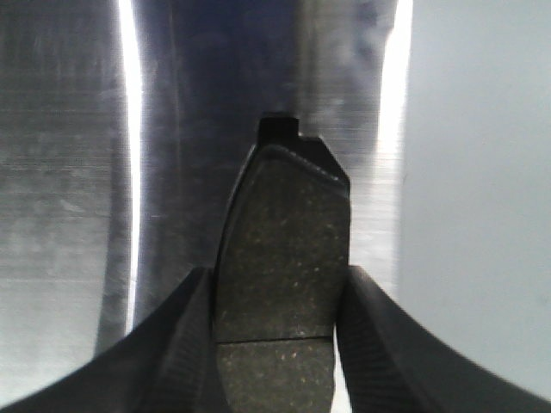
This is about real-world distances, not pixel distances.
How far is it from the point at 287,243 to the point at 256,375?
37mm

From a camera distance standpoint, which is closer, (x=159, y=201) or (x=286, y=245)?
(x=286, y=245)

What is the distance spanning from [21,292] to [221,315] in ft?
0.55

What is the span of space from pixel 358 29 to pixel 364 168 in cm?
7.3

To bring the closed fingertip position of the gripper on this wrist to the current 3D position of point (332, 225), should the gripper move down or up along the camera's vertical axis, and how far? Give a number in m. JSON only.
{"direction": "up", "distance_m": 0.021}

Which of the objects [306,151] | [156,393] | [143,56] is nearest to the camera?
[156,393]

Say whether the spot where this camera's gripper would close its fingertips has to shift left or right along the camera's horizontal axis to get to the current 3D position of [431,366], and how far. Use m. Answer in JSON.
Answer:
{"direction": "right", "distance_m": 0.027}

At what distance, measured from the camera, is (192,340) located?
9.0 cm

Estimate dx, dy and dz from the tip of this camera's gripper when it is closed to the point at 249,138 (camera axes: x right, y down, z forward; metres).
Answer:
(-0.015, -0.060, 0.112)

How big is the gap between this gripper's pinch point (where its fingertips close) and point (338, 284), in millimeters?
19

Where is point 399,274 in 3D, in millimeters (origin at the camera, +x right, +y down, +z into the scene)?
(70, 46, 242)

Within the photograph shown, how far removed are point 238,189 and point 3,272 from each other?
7.89 inches

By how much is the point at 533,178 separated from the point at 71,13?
0.97 meters

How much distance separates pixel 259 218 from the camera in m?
0.11

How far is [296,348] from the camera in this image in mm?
114

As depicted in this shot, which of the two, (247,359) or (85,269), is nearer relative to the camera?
(247,359)

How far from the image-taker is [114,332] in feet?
0.80

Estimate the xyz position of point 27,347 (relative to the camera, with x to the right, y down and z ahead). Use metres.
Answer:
(-0.143, 0.089, 0.246)

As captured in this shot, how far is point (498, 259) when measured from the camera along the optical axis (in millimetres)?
916

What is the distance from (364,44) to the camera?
0.738 ft

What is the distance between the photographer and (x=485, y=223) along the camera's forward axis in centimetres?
92.7

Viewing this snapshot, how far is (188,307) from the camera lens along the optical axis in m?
0.09

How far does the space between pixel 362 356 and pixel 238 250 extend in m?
0.04

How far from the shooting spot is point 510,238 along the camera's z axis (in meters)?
0.92

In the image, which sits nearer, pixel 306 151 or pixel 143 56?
pixel 306 151

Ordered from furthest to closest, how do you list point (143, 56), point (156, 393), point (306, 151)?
point (143, 56) > point (306, 151) > point (156, 393)

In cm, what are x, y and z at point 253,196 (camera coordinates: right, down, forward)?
(-0.6, 0.1, 11.0)
